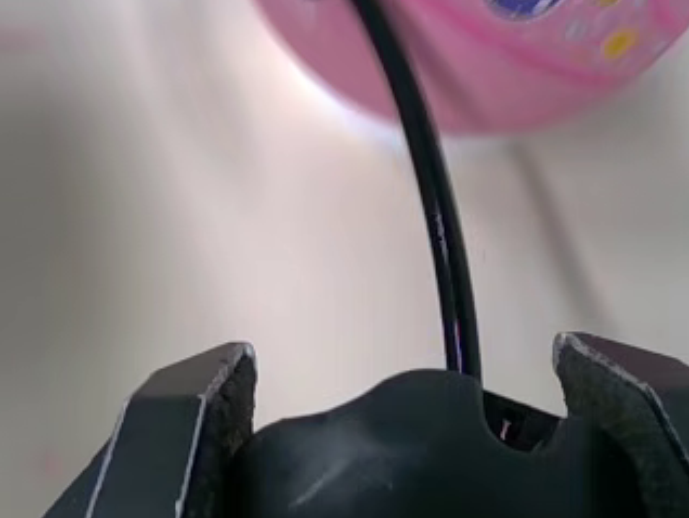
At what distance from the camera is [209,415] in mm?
79

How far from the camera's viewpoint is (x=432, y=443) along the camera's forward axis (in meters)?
0.081

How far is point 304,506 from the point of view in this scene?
77mm

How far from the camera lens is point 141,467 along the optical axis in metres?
0.070

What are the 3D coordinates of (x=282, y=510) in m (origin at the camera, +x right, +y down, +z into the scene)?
(-0.006, 0.023, 0.078)

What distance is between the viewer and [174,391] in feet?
0.270

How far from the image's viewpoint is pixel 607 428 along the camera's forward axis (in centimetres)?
8.5

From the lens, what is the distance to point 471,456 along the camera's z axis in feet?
0.262

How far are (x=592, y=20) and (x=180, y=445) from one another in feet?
0.715

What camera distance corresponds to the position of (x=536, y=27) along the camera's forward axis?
0.250 metres

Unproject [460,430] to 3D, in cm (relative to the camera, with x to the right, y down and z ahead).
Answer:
(1.1, 1.7, 8.2)

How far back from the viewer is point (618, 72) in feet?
0.887

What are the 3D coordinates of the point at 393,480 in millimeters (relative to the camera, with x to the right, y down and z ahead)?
(5, 20, 78)
